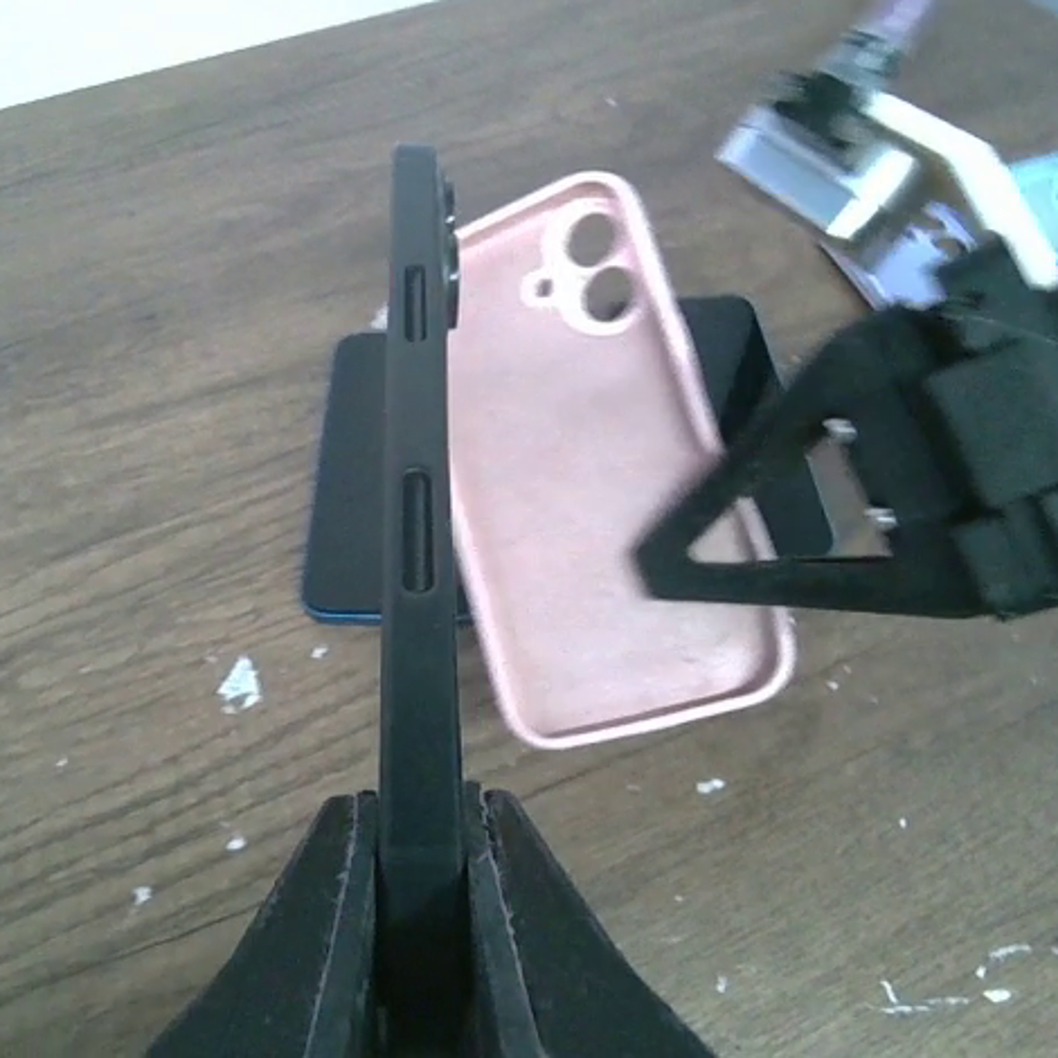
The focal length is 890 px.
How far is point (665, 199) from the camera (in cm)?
47.3
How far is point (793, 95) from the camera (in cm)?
19.8
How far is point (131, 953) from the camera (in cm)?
27.3
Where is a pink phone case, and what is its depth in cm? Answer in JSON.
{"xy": [579, 415], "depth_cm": 24.4}
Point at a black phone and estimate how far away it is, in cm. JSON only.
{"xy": [345, 530], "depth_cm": 35.2}
